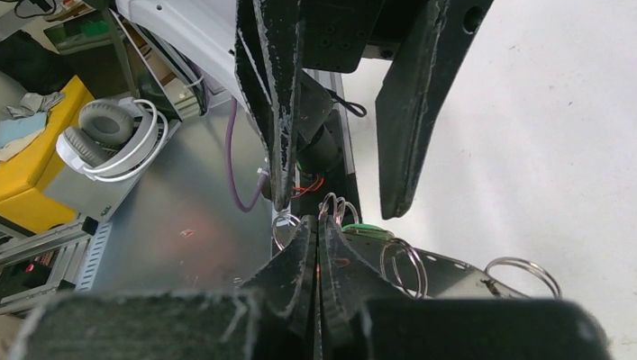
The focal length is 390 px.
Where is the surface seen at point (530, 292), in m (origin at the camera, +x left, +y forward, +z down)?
(-0.197, 0.359, 0.105)

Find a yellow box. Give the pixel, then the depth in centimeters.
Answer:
(30, 173), 199.6 centimeters

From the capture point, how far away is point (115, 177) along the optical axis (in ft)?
2.332

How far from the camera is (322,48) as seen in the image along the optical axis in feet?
0.591

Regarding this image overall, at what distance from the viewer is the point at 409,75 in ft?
0.501

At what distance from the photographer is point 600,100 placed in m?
0.441

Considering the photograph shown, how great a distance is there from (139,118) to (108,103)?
66 mm

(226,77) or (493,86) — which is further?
(493,86)

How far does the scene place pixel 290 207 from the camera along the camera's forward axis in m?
0.542

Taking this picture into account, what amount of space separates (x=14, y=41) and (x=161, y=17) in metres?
2.638

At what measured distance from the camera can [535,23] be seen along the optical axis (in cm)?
55.3

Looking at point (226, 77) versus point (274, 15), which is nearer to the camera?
point (274, 15)

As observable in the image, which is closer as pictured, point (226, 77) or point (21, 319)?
point (226, 77)

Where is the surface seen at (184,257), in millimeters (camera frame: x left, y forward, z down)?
(197, 574, 115)

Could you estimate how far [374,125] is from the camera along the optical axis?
57.1 cm

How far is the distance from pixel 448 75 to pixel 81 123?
2.694ft

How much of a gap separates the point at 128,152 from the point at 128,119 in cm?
13.2

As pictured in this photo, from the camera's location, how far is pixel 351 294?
7.5cm
